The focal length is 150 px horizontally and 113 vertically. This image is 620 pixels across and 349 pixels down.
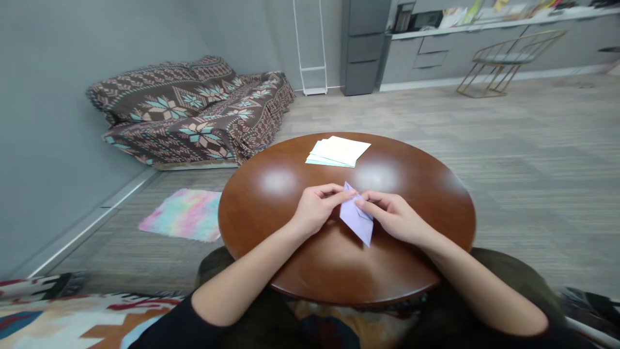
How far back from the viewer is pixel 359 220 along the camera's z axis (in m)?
0.24

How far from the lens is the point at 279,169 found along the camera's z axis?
0.46m

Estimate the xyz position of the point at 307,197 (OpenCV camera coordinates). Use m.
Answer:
(-0.015, 0.050, 0.256)

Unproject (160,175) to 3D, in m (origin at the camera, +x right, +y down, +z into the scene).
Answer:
(-1.612, 0.001, 1.585)

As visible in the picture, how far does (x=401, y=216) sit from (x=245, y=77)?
389.7cm

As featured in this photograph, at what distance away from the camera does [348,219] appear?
0.24 m

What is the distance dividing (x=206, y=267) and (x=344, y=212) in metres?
0.33

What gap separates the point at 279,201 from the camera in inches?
14.39

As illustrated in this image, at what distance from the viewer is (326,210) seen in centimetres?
23.0

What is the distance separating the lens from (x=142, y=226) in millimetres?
1112

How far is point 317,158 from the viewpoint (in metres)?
0.47

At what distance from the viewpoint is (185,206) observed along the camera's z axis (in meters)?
1.18

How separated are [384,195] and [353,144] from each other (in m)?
0.32

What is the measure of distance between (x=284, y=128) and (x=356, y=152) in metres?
1.82

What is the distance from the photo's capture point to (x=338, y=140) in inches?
21.21

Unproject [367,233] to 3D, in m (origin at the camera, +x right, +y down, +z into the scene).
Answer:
(0.081, 0.124, 0.243)

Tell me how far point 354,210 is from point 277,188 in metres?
0.22
